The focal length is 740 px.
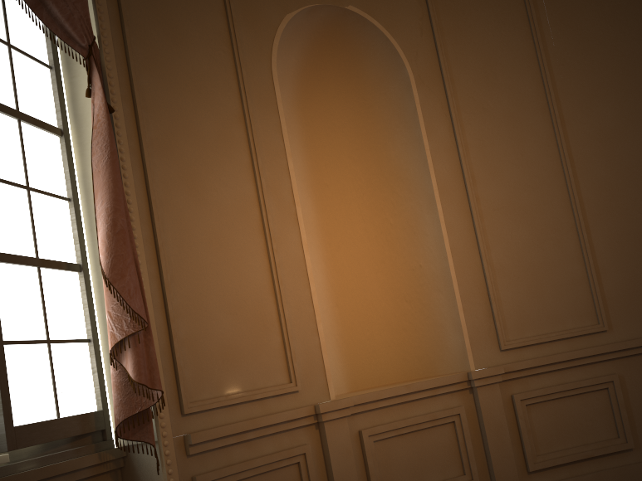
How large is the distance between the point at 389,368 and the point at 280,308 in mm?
1095

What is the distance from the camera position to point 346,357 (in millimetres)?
4398

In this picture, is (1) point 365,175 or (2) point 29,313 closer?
(2) point 29,313

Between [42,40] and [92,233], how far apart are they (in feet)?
2.96

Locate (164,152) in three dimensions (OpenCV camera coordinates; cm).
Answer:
(-73, -41, 347)

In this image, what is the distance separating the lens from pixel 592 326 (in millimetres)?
4405

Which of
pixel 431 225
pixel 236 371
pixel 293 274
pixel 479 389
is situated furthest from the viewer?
pixel 431 225

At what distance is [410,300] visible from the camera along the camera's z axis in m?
4.51

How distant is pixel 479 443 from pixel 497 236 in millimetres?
1228

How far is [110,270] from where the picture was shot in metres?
2.98

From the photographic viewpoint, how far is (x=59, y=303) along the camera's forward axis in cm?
304

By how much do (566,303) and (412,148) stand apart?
133cm

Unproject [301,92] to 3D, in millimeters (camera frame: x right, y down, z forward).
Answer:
(-119, -931, 4677)

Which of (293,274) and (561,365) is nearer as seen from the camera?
(293,274)

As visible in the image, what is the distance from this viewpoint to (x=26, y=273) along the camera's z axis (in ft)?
9.47

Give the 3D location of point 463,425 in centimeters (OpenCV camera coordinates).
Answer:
(80, 104, 408)

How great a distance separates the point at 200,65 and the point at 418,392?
2083 mm

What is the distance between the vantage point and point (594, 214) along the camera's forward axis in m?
4.55

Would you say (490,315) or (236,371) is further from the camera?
(490,315)

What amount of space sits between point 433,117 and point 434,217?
622 mm

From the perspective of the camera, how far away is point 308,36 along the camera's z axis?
15.0ft

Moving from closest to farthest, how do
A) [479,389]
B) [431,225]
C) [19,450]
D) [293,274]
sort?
[19,450]
[293,274]
[479,389]
[431,225]

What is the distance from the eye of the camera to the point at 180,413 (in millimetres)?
3158
